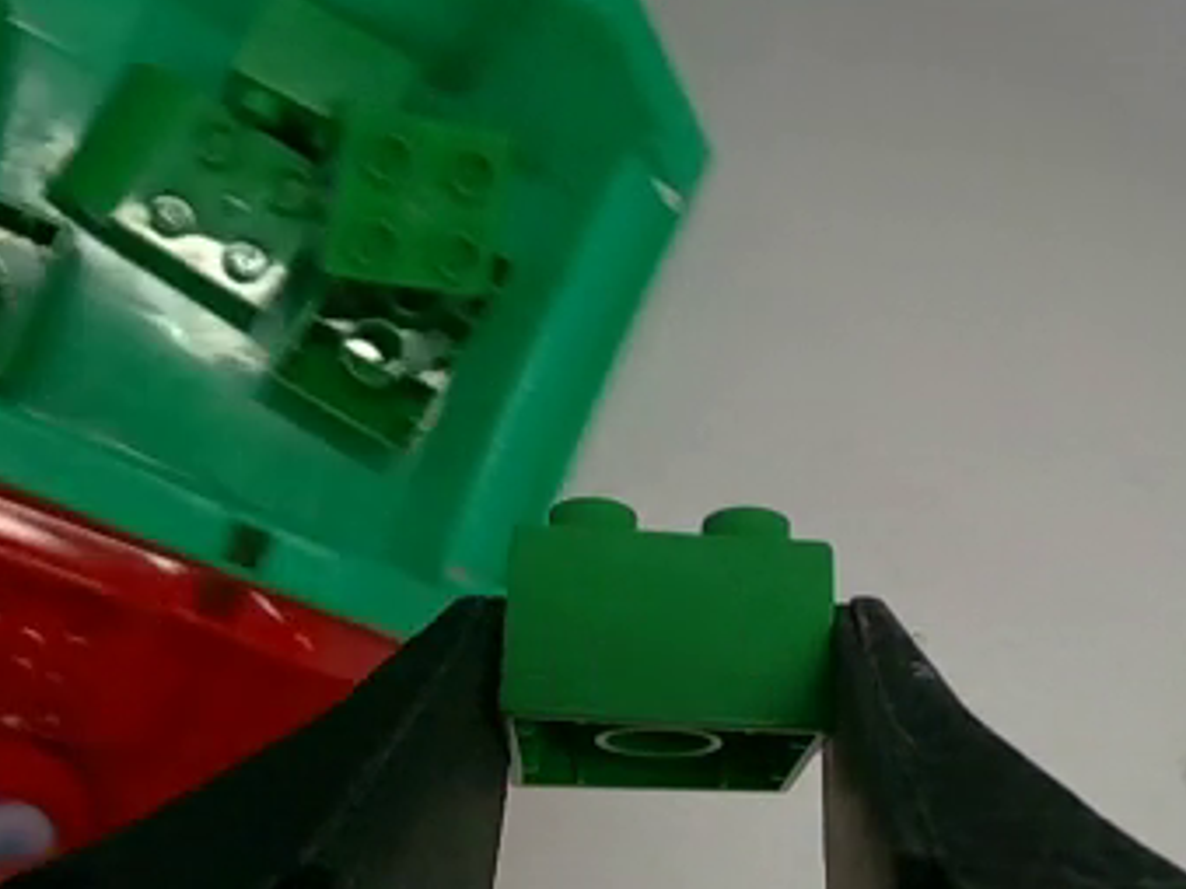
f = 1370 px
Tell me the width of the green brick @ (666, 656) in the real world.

30 millimetres

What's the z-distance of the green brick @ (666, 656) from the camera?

130 millimetres

